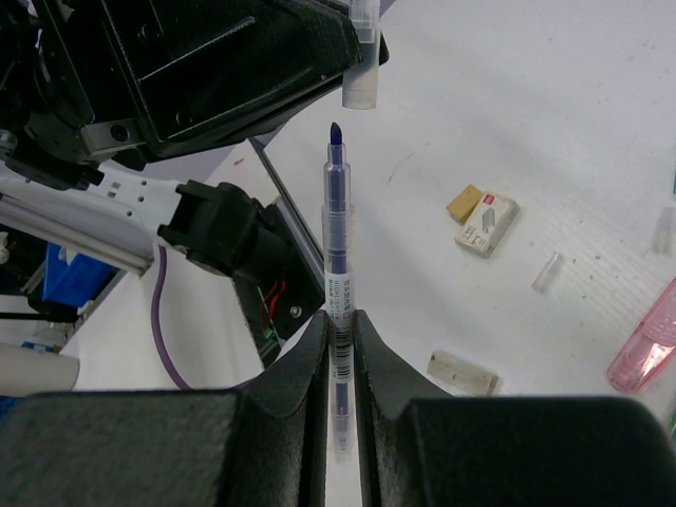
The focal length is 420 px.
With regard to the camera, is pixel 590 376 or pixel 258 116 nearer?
pixel 258 116

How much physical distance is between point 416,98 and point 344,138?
107 millimetres

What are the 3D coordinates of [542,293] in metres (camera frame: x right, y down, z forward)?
(0.153, 0.026, 0.322)

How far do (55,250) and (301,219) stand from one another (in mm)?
828

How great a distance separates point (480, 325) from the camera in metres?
0.343

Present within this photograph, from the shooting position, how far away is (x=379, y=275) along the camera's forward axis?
42.6cm

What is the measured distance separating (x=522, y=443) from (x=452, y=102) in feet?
1.561

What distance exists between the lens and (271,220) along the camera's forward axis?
1.818 feet

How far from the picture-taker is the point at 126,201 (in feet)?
1.324

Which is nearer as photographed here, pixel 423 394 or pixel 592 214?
pixel 423 394

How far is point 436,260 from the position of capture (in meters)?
0.391

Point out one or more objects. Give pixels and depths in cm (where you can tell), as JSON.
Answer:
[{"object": "slim blue uncapped pen", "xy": [335, 227], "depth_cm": 12.3}, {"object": "small clear plastic cap", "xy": [359, 85]}]

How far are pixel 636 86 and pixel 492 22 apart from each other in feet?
0.635

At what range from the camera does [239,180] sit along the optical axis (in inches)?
25.94

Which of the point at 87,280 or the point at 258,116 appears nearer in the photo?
the point at 258,116

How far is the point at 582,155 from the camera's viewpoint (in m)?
0.344

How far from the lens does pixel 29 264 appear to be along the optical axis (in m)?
1.268

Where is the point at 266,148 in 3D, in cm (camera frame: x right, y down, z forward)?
(-12.8, -17.9, 66.7)
